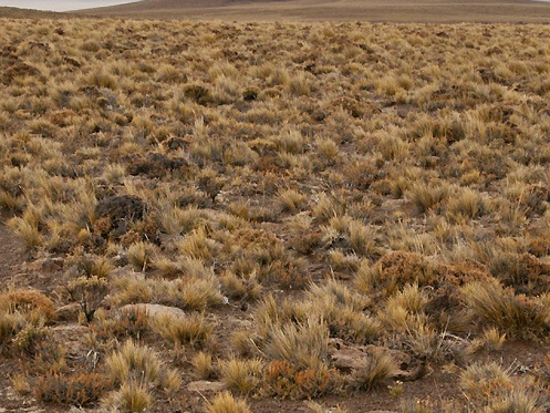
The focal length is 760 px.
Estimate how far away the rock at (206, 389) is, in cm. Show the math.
Endpoints: (186, 387), (227, 387)
True size ≈ 35.6 cm
Apparent size = 227 − 186 = 41 px
Depth = focal length × true size / apparent size = 760 × 35.6 / 41 = 659.9 cm
